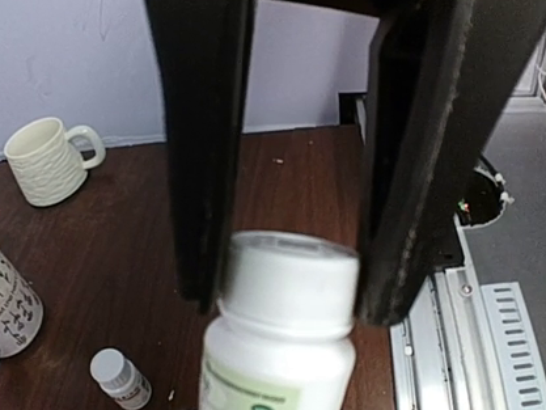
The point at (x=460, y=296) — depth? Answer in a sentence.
The camera is 0.37 m from the point at (x=460, y=296).
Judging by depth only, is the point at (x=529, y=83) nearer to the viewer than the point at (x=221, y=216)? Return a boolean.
False
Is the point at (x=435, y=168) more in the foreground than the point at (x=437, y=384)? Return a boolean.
True
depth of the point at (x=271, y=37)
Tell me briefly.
Estimated at 0.56 m.
